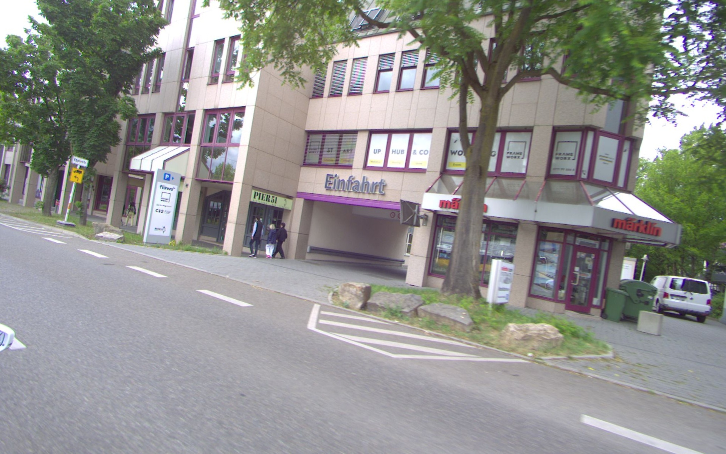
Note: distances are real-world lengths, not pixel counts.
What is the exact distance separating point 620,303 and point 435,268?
250 inches

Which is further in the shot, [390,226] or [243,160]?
[390,226]

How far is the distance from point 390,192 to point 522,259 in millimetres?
5889

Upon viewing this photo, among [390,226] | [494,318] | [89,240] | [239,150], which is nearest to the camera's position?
[494,318]

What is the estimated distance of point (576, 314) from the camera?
12056 millimetres

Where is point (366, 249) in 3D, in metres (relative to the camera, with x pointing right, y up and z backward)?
(0.15, -0.79, -23.95)

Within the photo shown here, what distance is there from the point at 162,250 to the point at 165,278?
6.47 meters

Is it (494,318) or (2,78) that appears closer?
(494,318)

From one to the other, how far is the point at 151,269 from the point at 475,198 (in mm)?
8231

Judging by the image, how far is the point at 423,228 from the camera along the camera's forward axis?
14661 mm

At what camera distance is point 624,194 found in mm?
12278

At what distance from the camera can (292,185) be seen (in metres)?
18.4

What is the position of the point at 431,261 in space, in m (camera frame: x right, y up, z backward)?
(2.65, -0.92, -14.86)

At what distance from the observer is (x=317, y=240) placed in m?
19.8

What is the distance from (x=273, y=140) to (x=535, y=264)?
12.0 m

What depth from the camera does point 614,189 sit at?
40.2 ft

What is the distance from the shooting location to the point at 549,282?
41.2 ft

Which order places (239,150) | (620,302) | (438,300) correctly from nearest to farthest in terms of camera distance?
1. (438,300)
2. (620,302)
3. (239,150)

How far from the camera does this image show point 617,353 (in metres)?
7.03

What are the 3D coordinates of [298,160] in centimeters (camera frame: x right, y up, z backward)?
(-329, 365, -1852)

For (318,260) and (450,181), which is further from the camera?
(318,260)

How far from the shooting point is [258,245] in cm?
1689

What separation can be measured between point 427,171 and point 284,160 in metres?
7.04
